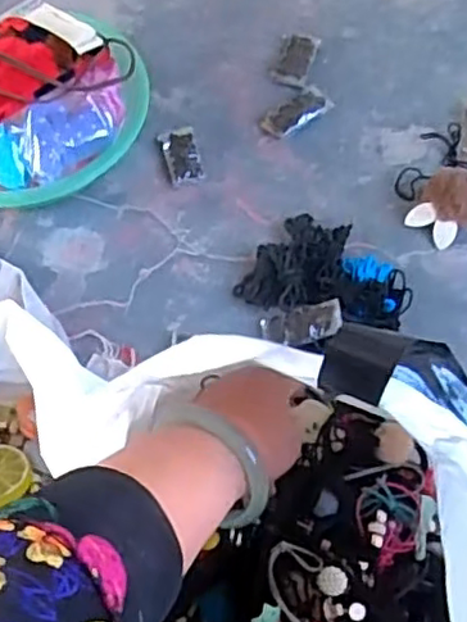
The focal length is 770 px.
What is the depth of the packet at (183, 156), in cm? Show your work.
Endpoints: (172, 129), (187, 183)
Actual size ~ 5.5 cm
Size in the image = sqrt((187 - 172)**2 + (183 - 129)**2) = 56 px
Distance = focal length * actual size / size in the image = 770 * 5.5 / 56 = 75.6 cm
